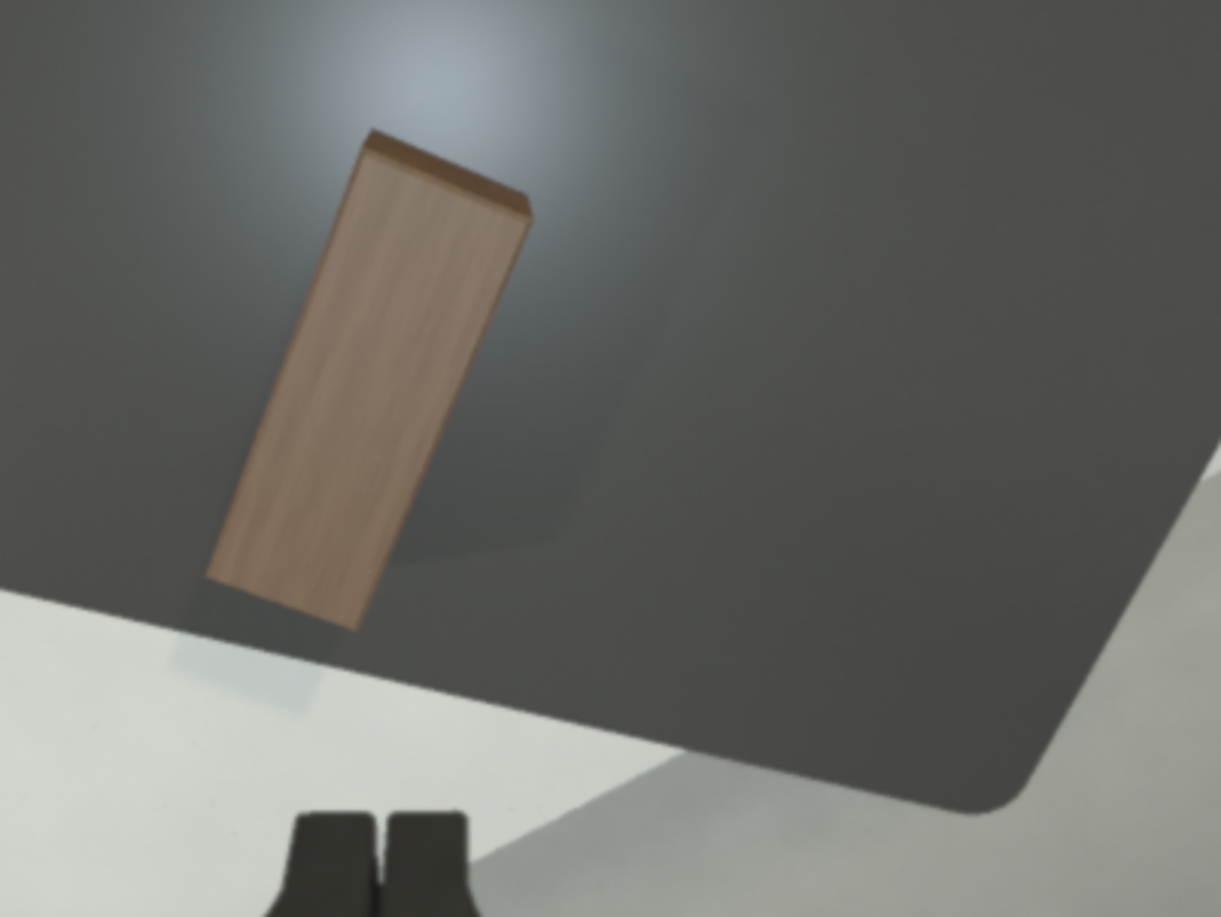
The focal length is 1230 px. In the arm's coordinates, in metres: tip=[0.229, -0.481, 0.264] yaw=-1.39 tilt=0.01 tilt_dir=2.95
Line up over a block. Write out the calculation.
Block: pixel (369, 378)
Spot straight below the gripper: (429, 382)
Error right in the image ~ -0.016 m
Error up in the image ~ 0.002 m
Image right, in the arm's axes = (cos(yaw), sin(yaw)) = (cos(-1.39), sin(-1.39)) = (0.180, -0.984)
Image up, in the arm's axes = (-sin(yaw), cos(yaw)) = (0.984, 0.180)
Move = error right * image right + error up * image up = -0.016 * (0.180, -0.984) + 0.002 * (0.984, 0.180) = (-0.001, 0.016) m
Target = tip + move = (0.229, -0.481) + (-0.001, 0.016) = (0.228, -0.465) m
Distance to move = sqrt((-0.001)**2 + 0.016**2) = 0.016 m
Already lined up (within 0.02 m)? 0.016 < 0.02, so yes
